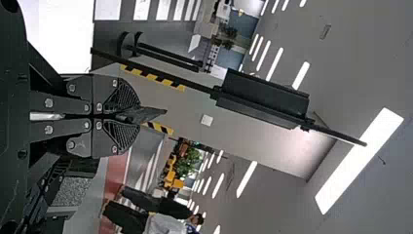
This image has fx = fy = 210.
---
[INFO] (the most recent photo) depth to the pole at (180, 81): 1.65m
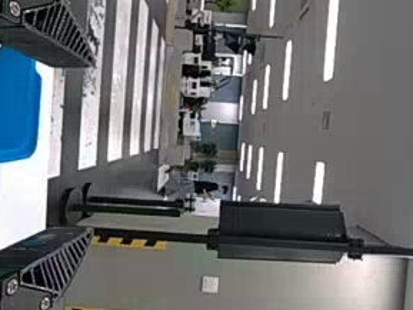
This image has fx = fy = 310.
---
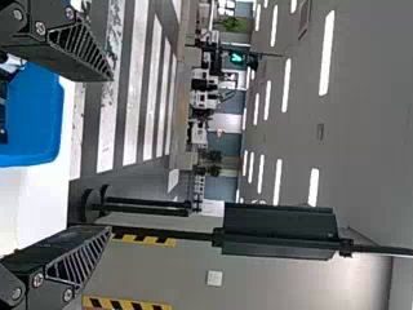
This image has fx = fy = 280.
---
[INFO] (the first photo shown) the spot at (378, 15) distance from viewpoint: 2.52m
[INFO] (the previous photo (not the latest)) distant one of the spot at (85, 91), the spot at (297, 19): the spot at (297, 19)
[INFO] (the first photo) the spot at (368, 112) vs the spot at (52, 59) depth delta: 1.72m
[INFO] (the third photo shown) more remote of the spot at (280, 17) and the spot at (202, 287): the spot at (280, 17)
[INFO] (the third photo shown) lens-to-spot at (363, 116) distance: 3.08m
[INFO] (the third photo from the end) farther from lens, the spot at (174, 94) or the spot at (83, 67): the spot at (174, 94)
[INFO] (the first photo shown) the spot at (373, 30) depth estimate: 2.51m
